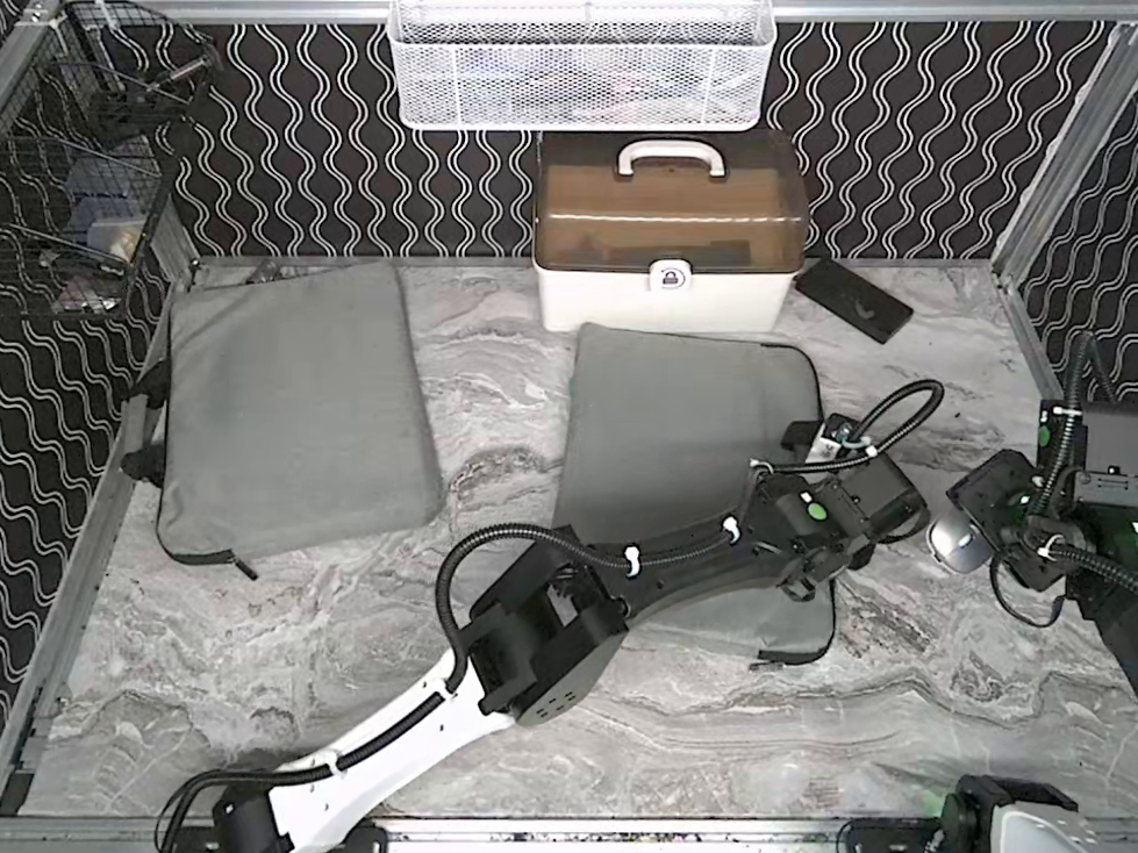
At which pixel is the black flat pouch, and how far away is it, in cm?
(858, 305), 115.5 cm
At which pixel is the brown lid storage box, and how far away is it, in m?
(667, 231), 1.129 m
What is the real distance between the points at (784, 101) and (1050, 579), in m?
0.634
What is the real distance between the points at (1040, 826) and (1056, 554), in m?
0.216
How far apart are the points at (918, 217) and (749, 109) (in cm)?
42.6
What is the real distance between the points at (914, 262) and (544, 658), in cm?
91.2
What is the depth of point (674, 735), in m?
0.837
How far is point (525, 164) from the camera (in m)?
1.152
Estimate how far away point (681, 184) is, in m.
1.029
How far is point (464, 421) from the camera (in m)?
1.065
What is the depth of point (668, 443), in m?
1.008
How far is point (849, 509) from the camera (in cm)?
75.0
